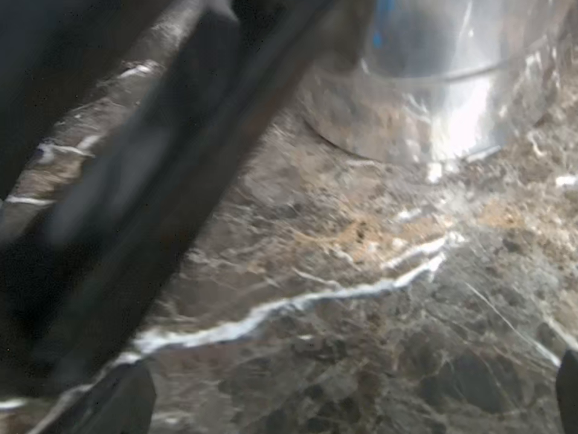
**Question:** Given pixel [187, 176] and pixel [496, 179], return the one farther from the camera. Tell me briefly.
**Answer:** It's pixel [496, 179].

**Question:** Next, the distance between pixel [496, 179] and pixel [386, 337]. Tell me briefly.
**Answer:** I get 9.3 cm.

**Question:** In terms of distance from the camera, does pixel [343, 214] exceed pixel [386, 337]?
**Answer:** yes

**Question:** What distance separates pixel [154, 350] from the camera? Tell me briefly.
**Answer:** I'd say 21.2 cm.

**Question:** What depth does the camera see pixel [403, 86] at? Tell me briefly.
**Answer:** Roughly 17.1 cm from the viewpoint.

